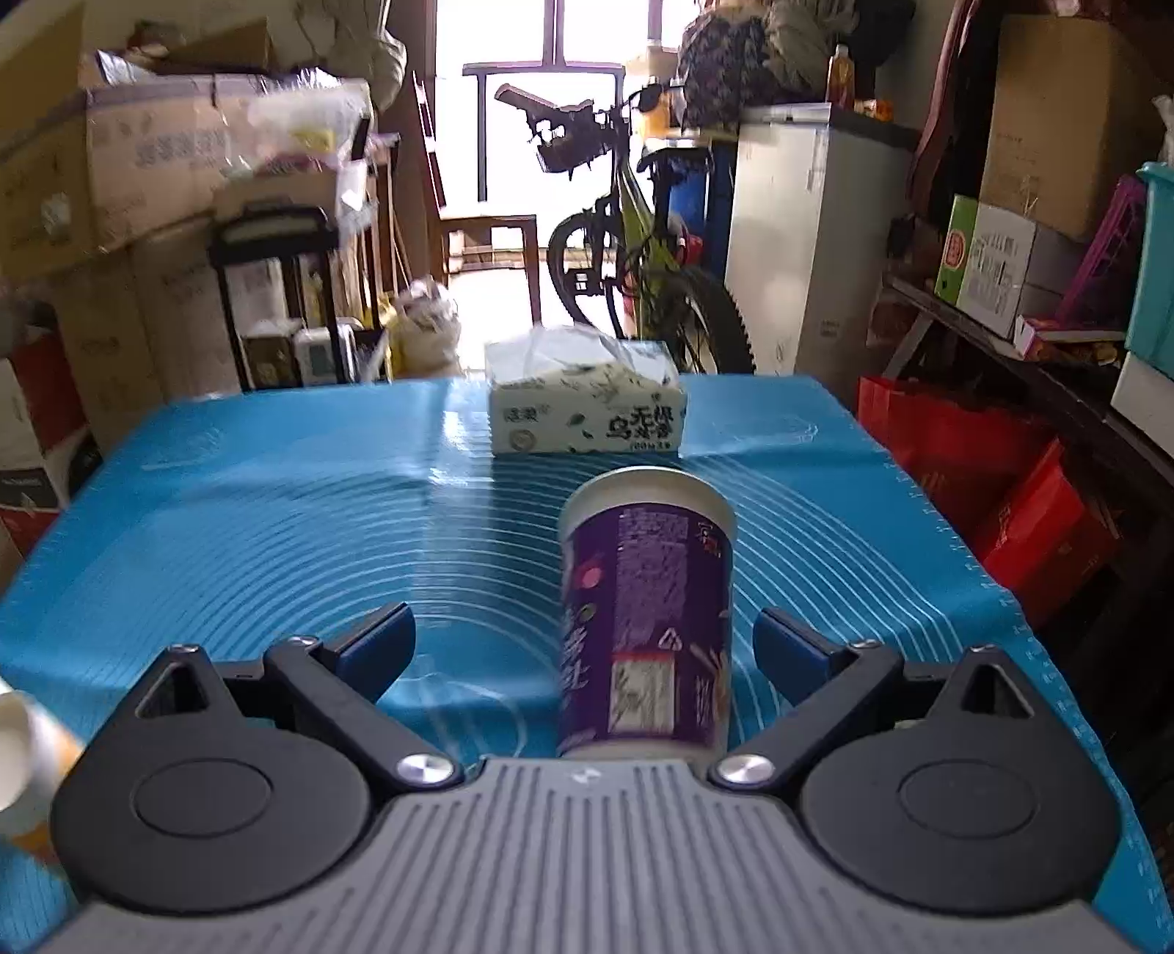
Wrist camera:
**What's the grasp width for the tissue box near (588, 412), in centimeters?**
8.5

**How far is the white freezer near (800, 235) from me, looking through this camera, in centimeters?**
116.8

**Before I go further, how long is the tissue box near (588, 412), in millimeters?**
124

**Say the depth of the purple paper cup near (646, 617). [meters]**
0.172

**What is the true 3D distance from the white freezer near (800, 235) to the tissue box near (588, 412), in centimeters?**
111.3

